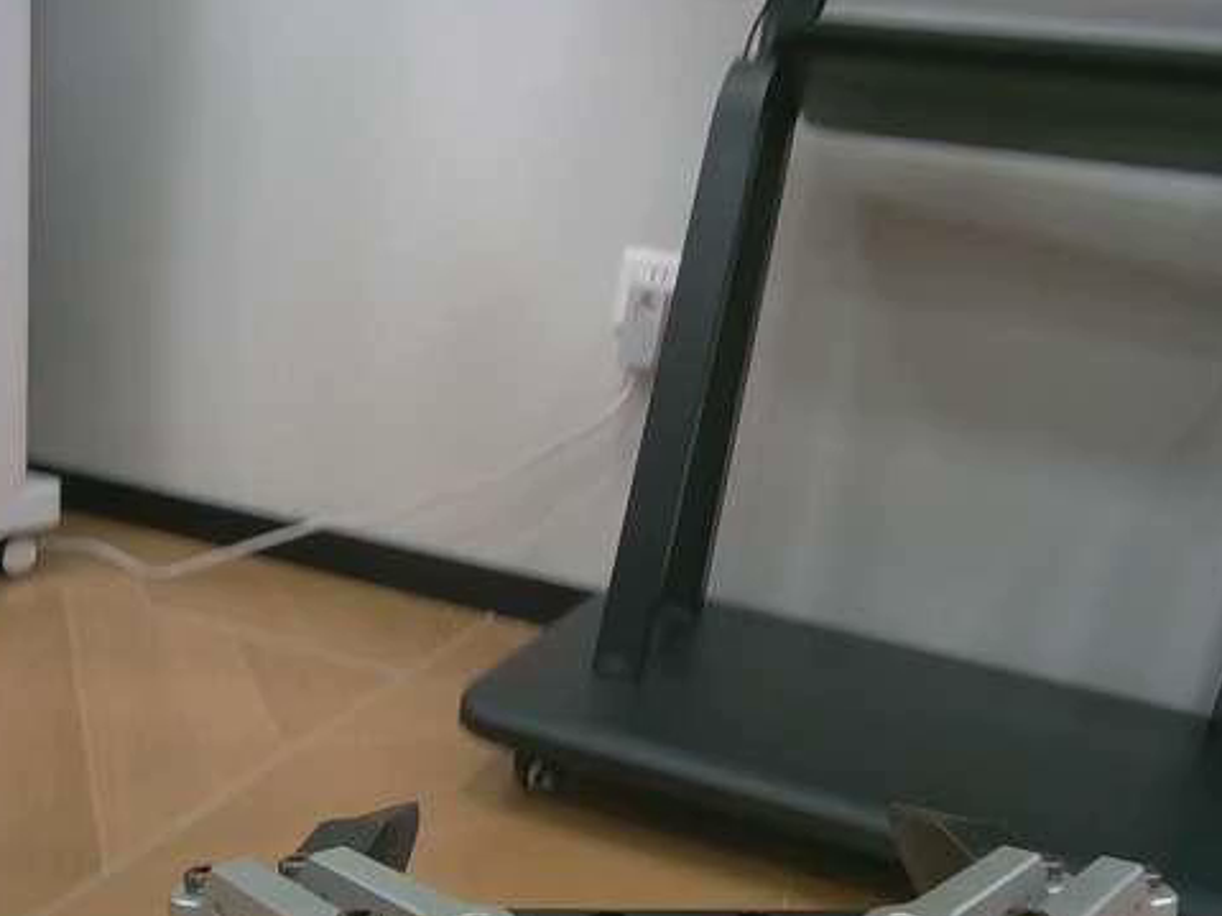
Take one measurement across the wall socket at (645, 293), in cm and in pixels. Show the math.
Physical size ~ 13.1 cm
Edges: (633, 371), (652, 251)
Size in pixels = sqrt((652 - 633)**2 + (371 - 251)**2) = 121 px
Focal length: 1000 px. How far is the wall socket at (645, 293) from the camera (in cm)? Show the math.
Distance = focal length * physical size / size in pixels = 1000 * 13.1 / 121 = 108.3 cm
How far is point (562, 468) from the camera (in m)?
1.14
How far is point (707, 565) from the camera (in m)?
1.01
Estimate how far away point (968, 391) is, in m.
1.01
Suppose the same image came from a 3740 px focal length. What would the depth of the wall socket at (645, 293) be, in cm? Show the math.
Distance = focal length * physical size / size in pixels = 3740 * 13.1 / 121 = 404.9 cm
